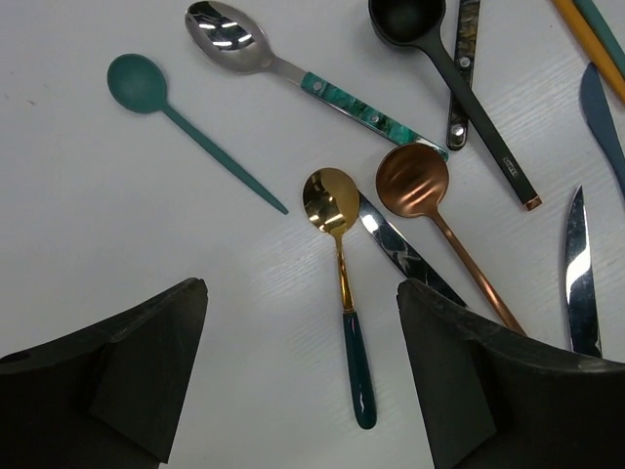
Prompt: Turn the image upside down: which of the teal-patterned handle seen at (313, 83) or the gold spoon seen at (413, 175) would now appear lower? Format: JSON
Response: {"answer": "the teal-patterned handle"}

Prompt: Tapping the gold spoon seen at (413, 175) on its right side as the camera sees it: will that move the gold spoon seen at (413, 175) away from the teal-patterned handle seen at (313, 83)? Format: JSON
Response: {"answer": "no"}

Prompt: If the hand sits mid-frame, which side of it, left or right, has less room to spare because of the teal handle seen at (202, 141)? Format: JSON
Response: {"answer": "left"}

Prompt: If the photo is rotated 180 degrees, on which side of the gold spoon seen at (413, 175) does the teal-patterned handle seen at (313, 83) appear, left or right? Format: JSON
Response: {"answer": "right"}

